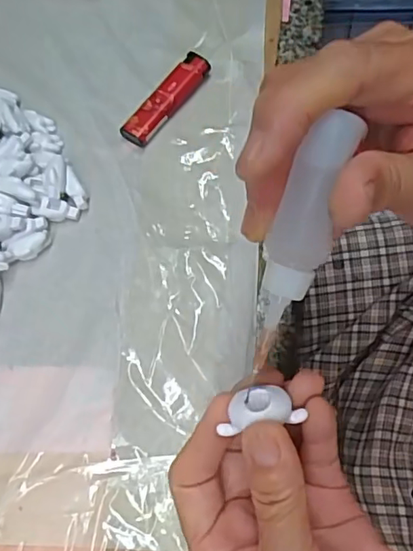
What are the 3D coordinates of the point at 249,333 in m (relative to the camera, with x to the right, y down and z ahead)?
(0.025, 0.033, 0.297)

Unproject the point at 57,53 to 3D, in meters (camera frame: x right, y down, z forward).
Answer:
(-0.101, -0.153, 0.394)

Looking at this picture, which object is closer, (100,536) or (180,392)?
(100,536)

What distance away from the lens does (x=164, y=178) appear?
13.45 inches

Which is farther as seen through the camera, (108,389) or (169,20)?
(169,20)

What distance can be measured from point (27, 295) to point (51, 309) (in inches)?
0.67

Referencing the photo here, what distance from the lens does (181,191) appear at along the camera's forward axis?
0.339 meters

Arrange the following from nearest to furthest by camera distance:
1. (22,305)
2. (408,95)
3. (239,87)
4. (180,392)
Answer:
(408,95) < (180,392) < (22,305) < (239,87)

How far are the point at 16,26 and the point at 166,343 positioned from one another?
264 mm

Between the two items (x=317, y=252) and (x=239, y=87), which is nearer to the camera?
(x=317, y=252)

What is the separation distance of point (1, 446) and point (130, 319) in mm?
91

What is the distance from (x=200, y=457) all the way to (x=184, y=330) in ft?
0.304

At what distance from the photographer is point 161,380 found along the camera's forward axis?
28.9 centimetres

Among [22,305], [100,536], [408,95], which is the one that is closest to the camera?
[408,95]

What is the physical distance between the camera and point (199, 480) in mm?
214

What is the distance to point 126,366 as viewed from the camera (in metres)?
0.293

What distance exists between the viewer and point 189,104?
14.20 inches

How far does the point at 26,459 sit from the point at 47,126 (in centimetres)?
20.7

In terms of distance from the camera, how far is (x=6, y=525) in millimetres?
263

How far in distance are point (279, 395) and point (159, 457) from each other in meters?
0.099

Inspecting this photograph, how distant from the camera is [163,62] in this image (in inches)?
14.80

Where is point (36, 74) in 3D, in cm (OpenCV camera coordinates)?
(-11.3, -13.5, 38.7)

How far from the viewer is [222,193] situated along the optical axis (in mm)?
337
